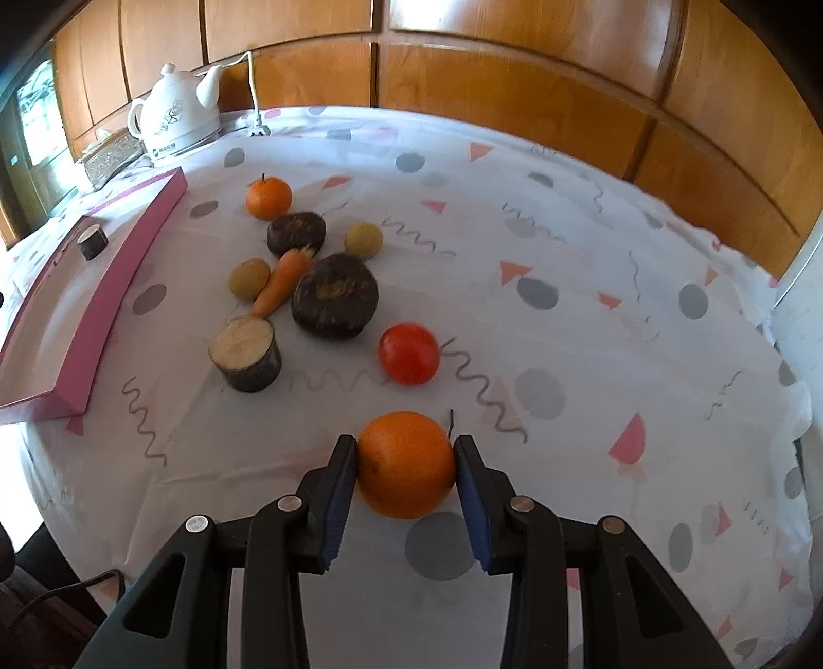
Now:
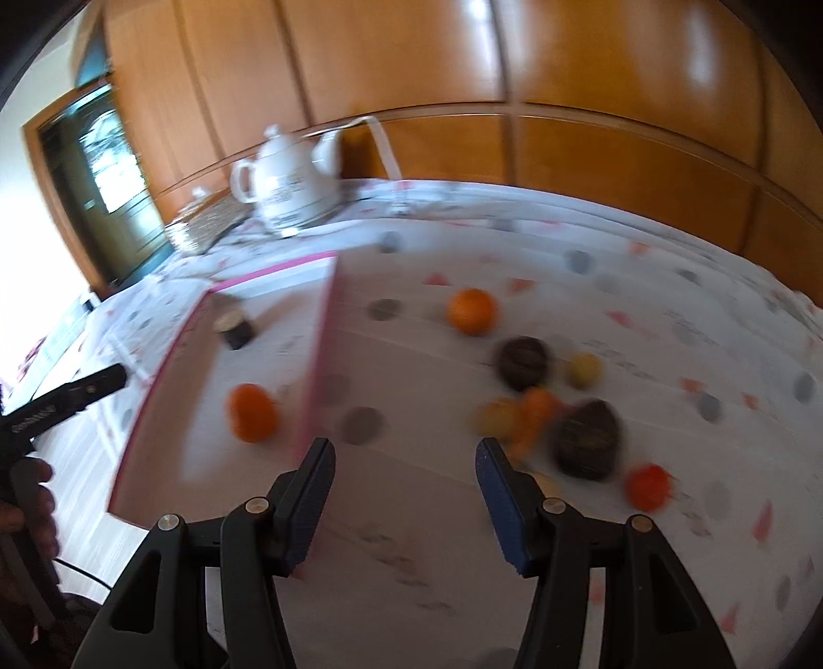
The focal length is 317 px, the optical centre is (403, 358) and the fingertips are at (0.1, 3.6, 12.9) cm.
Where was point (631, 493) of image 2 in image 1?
[383, 357]
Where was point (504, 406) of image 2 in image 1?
[254, 265]
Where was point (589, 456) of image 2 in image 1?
[321, 307]
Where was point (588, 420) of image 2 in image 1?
[327, 271]
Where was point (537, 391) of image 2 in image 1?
[290, 252]
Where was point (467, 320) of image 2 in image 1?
[256, 203]
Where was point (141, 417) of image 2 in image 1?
[14, 326]
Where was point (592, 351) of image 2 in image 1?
[387, 229]
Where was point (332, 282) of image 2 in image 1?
[167, 191]
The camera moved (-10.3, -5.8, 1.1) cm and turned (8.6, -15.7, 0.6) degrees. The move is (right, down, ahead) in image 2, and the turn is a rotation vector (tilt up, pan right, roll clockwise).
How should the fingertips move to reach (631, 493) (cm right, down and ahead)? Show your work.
Match in image 1: (383, 357)
Lens distortion: too large to triangulate
Depth by eye ≈ 13.8 cm
Right of the camera ≈ 13.3 cm
Down from the camera ≈ 7.9 cm
From the fingertips = (right, down, depth) - fingertips = (13.3, 7.9, 13.8) - (0.1, 3.6, 12.9) = (13.2, 4.3, 0.9) cm
Would the fingertips close on that exact spot? no
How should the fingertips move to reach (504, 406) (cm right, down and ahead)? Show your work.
Match in image 1: (254, 265)
Lens distortion: too large to triangulate
Depth by eye ≈ 18.3 cm
Right of the camera ≈ 6.0 cm
Down from the camera ≈ 2.9 cm
From the fingertips = (right, down, depth) - fingertips = (6.0, 2.9, 18.3) - (0.1, 3.6, 12.9) = (5.9, -0.7, 5.4) cm
Would the fingertips close on that exact spot? no
